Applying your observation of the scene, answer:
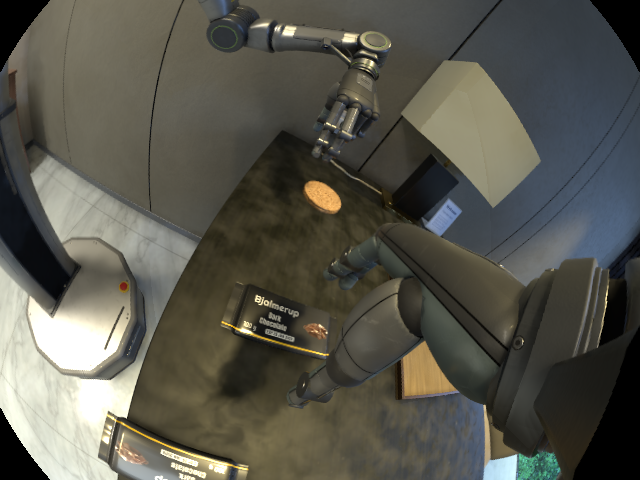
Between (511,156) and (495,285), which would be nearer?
(495,285)

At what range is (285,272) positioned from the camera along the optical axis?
340 millimetres

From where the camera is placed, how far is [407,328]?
79 mm

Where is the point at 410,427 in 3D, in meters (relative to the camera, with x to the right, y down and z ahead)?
(0.158, 0.328, 0.257)

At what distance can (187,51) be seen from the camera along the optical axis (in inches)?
17.30

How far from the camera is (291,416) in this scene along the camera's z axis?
8.14 inches

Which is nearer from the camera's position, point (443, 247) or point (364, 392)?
point (443, 247)

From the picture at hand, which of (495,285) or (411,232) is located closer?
(495,285)

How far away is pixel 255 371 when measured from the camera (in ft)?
0.739

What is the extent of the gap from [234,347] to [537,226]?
143.9cm

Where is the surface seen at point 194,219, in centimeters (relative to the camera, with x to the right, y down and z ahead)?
(-65.8, -10.7, 100.7)

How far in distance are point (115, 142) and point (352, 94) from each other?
1175mm

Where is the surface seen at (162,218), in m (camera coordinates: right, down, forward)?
(-0.904, -0.123, 1.018)

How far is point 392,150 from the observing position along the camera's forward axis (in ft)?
2.220

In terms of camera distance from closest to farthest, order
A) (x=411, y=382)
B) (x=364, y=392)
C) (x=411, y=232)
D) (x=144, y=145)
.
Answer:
1. (x=411, y=232)
2. (x=364, y=392)
3. (x=411, y=382)
4. (x=144, y=145)

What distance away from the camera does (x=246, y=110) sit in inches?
24.25

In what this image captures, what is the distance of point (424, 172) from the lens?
0.592 metres

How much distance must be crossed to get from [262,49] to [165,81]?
0.494 m

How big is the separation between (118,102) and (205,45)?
538mm

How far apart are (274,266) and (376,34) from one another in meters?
0.506

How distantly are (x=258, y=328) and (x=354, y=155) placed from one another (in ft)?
2.107

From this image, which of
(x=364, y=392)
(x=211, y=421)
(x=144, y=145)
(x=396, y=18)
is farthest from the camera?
(x=144, y=145)

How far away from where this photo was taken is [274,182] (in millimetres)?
464
